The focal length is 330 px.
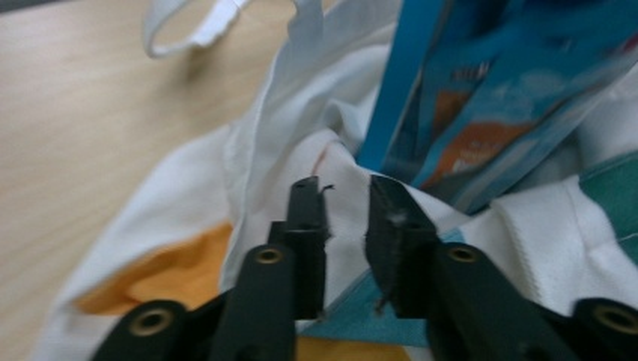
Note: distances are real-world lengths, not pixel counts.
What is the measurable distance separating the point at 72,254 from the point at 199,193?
0.217 ft

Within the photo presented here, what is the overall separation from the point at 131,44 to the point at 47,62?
0.058 m

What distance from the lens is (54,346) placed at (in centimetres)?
12.2

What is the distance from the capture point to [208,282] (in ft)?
0.524

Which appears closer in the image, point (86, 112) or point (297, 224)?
point (297, 224)

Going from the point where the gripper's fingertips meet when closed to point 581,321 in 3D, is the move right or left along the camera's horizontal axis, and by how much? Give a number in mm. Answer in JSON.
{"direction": "right", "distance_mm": 36}

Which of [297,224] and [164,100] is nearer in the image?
[297,224]

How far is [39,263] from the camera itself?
15.5cm

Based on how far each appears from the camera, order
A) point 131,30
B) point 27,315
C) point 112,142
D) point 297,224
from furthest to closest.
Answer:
point 131,30 → point 112,142 → point 27,315 → point 297,224

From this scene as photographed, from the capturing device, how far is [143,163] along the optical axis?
0.196 meters

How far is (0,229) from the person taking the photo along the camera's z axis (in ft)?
0.534

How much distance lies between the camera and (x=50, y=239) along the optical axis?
16.2 centimetres

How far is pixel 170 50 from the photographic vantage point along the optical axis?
0.261m

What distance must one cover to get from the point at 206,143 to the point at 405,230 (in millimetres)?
166

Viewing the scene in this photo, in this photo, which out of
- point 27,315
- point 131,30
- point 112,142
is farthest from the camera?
point 131,30

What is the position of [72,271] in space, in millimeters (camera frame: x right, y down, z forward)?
(-118, 43, 155)

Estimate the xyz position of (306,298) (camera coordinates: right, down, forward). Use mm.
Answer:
(-3, 28, 77)

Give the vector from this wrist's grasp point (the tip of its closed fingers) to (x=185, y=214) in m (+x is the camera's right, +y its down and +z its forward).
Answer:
(-0.083, 0.011, 0.065)

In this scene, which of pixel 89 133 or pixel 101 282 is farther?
pixel 89 133

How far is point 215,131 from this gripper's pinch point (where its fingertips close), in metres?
0.135

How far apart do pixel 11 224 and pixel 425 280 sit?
20.2cm

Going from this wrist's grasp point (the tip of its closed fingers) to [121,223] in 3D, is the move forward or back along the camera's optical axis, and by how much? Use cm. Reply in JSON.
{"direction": "forward", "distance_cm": 5.6}

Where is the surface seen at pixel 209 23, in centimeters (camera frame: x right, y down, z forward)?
(-9.7, -14.0, 28.8)

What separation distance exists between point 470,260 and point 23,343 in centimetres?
17.6

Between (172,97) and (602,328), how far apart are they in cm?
24.8

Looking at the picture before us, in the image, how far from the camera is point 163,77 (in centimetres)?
24.2

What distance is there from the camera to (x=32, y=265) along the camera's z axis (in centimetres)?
15.5
